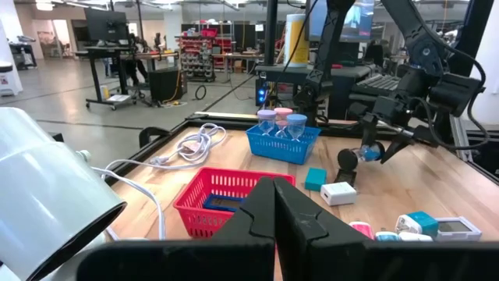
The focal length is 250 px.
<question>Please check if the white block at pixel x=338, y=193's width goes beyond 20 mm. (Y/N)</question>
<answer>Y</answer>
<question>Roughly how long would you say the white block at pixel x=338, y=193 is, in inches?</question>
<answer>I'd guess 2.2 in.</answer>
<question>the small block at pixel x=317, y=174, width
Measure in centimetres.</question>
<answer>3.5 cm or so.</answer>
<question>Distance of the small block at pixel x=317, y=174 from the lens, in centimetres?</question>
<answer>Approximately 48.5 cm.</answer>
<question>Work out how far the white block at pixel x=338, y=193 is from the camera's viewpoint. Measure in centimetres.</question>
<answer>I'd estimate 41.0 cm.</answer>
